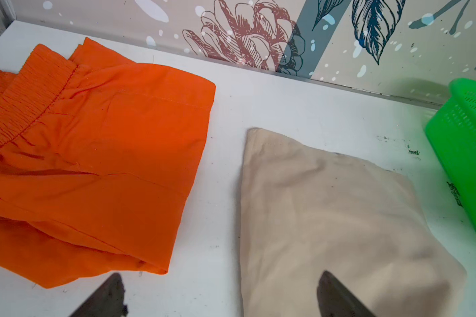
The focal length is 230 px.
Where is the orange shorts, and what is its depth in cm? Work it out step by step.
Position in the image: (64, 152)
Opposite edges: (16, 272), (94, 42)
Span in the image = sqrt((94 - 16)^2 + (272 - 42)^2) = 243 px
Physical span: about 31.1 cm
Depth = focal length * physical span / span in the image = 230 * 31.1 / 243 = 29.4 cm
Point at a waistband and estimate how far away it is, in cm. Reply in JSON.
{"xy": [35, 89], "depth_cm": 28.9}
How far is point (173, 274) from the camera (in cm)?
25.2
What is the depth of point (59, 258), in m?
0.216
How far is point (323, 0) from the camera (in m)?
0.422
